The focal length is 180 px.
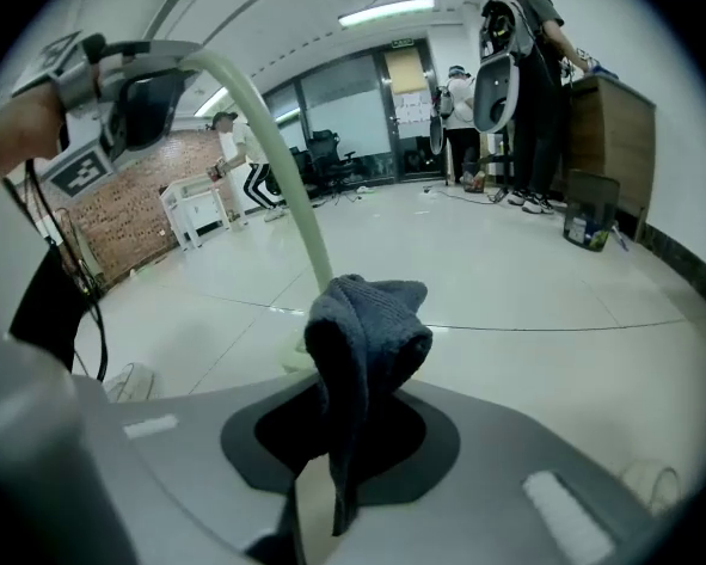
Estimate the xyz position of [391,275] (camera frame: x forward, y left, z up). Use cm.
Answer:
(43.2, -9.3, 1.8)

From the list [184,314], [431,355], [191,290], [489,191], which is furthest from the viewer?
[489,191]

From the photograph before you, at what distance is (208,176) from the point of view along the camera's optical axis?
4.902 feet

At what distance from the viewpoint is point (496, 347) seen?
215 millimetres

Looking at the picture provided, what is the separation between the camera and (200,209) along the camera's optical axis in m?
2.712

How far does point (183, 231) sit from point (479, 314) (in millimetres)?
4258

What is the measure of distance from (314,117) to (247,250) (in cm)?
351.0

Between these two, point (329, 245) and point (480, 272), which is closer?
point (480, 272)

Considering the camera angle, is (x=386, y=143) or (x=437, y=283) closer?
(x=437, y=283)

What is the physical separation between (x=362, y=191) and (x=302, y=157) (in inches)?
71.47

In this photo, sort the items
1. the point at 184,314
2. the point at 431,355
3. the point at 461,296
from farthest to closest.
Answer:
the point at 184,314, the point at 461,296, the point at 431,355

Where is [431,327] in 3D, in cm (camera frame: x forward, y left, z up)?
(27.6, -12.8, -7.3)

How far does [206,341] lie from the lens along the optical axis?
0.330m

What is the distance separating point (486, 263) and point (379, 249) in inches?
12.47

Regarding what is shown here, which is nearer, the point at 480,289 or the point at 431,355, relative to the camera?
the point at 431,355

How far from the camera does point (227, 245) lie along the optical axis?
3.945ft

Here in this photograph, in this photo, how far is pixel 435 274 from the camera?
0.402 meters

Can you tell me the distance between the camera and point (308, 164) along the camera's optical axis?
3031 millimetres

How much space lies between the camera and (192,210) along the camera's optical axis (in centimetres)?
257.8

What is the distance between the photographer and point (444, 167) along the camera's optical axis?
2.567 meters

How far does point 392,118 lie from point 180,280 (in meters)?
3.576

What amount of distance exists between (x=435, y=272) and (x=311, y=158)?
146.94 inches

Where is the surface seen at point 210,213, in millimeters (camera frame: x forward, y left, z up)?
(2937, 2866, 1409)
